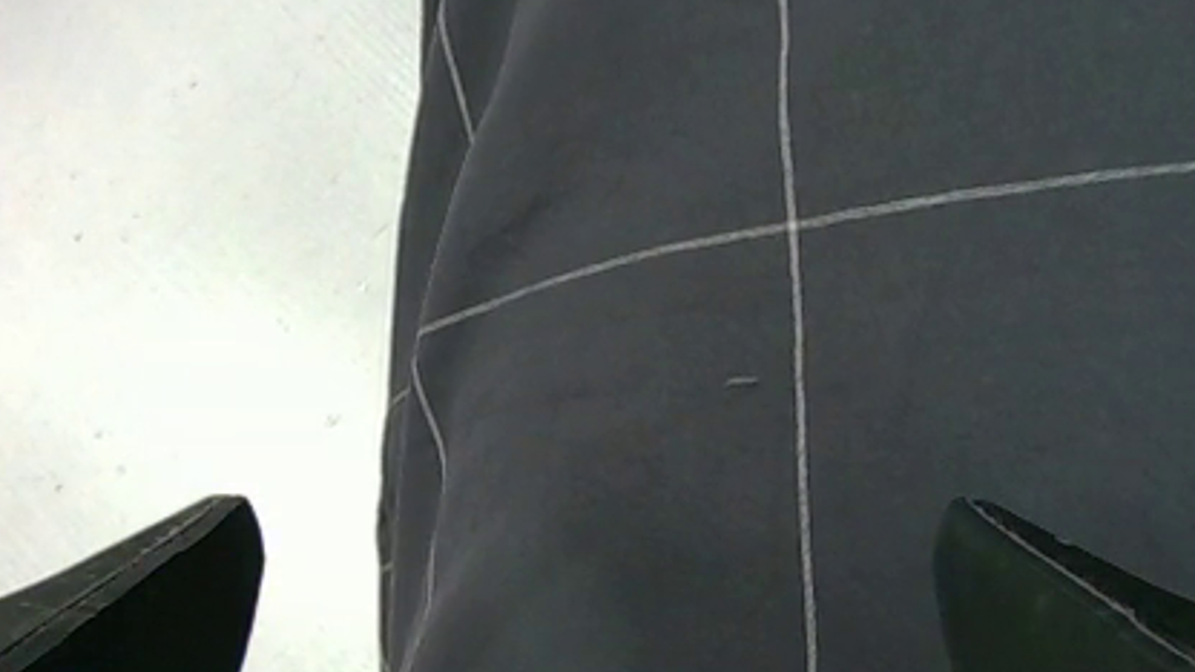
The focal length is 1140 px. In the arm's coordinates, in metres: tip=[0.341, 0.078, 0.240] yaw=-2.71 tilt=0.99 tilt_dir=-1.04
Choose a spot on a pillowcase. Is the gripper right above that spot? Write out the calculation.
Pillowcase: at (978, 107)
Going straight down, the gripper lands at: (642, 518)
Error right in the image ≈ 0.058 m
Error up in the image ≈ 0.067 m
Image right, in the arm's axes = (cos(yaw), sin(yaw)) = (cos(-2.71), sin(-2.71)) = (-0.908, -0.418)
Image up, in the arm's axes = (-sin(yaw), cos(yaw)) = (0.418, -0.908)
Move = error right × image right + error up × image up = 0.058 × (-0.908, -0.418) + 0.067 × (0.418, -0.908) = (-0.025, -0.085) m
New position = tip + move = (0.341, 0.078) + (-0.025, -0.085) = (0.316, -0.007) m
Distance to move = √((-0.025)² + (-0.085)²) = 0.089 m
Lined up (within 0.02 m)? 0.089 ≥ 0.02, so no
